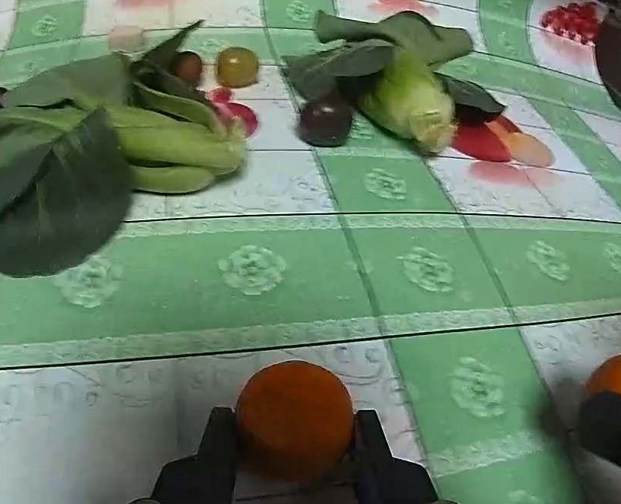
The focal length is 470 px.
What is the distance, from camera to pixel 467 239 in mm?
199

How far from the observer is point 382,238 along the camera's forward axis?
189mm

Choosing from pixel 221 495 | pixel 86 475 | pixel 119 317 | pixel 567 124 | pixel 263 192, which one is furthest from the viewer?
pixel 567 124

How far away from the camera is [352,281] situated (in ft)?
0.559

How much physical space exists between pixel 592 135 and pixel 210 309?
331 mm

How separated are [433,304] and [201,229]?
0.091 m

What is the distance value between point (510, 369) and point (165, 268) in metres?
0.128

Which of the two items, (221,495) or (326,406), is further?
(326,406)

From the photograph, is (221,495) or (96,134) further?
(96,134)

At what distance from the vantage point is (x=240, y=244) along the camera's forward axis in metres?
0.173

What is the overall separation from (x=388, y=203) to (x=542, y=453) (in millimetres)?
120

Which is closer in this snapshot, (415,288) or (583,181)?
(415,288)

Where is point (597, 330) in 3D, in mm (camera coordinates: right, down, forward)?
(127, 31, 178)

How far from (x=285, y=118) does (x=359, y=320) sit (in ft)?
0.421

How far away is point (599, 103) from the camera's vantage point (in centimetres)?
38.2

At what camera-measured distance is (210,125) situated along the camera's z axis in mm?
182

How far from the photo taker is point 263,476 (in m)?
0.114

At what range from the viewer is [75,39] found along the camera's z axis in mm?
287

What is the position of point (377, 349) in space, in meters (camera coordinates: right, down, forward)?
(0.022, 0.032, 0.151)

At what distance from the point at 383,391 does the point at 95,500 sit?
0.091 metres

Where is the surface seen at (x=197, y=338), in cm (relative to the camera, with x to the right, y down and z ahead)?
(-3.5, 2.7, 14.3)

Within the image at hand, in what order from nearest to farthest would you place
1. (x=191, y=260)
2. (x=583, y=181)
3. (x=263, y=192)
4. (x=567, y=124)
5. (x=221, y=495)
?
(x=221, y=495), (x=191, y=260), (x=263, y=192), (x=583, y=181), (x=567, y=124)

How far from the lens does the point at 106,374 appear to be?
129 millimetres
